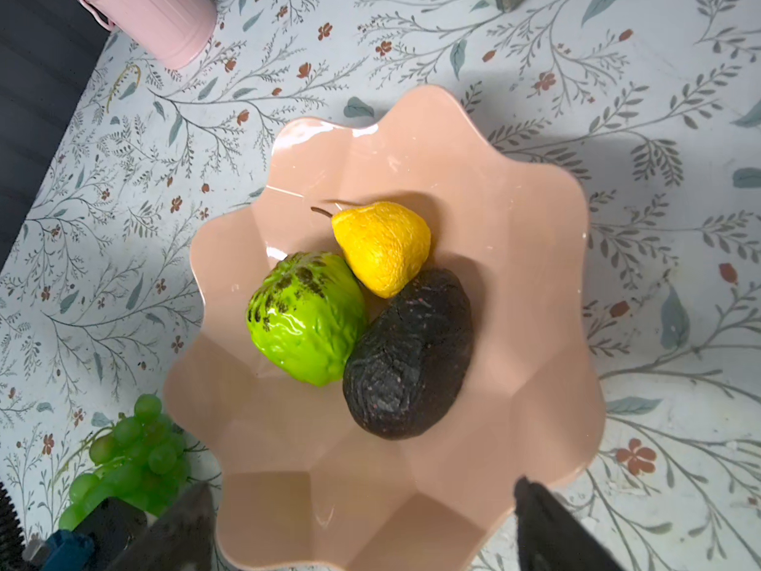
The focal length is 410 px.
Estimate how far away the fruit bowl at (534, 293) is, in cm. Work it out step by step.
True size ≈ 23.8 cm
Opposite edges: (223, 555), (544, 164)
Apparent size = √((544 − 223)² + (555 − 164)²) = 506 px
Depth = focal length × true size / apparent size = 410 × 23.8 / 506 = 19.3 cm
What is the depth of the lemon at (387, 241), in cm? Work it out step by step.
True size ≈ 4.9 cm
Opposite edges: (348, 263), (425, 221)
Apparent size = √((425 − 348)² + (263 − 221)²) = 88 px
Depth = focal length × true size / apparent size = 410 × 4.9 / 88 = 22.8 cm
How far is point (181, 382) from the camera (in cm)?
26.1
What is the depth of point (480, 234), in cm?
24.2
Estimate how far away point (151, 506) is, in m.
0.289
